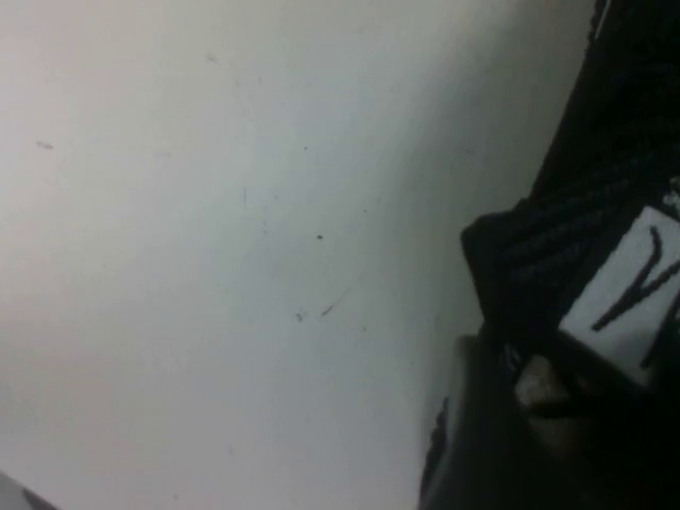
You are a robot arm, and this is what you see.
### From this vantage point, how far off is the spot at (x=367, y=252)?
0.224 metres.

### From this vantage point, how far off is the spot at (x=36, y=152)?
0.273 metres.

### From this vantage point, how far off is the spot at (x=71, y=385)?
0.274 metres.

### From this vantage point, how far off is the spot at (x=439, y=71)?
0.215 metres.

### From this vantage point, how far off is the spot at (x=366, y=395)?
0.226 metres.

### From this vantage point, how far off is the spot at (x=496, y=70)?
0.209 metres.

